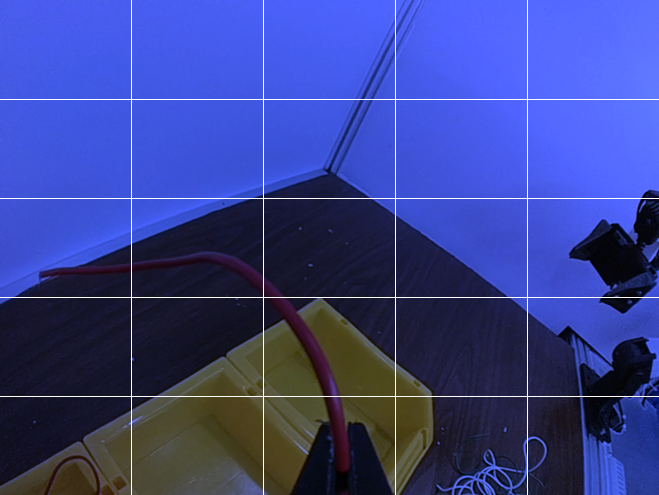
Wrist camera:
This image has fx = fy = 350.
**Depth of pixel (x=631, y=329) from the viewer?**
I'd estimate 62.1 cm.

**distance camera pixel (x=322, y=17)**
I'd estimate 44.5 cm.

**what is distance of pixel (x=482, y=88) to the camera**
Around 62.0 cm.

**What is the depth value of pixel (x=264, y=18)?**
It's 36.4 cm away.

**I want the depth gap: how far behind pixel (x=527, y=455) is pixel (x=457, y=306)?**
20.9 cm farther.

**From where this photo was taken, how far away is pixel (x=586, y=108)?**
52.9 cm from the camera.

